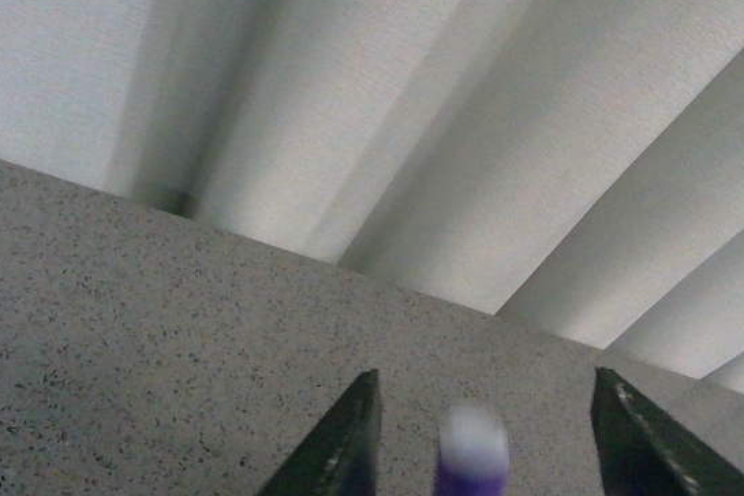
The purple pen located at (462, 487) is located 1.7cm from the end effector's fingertips.
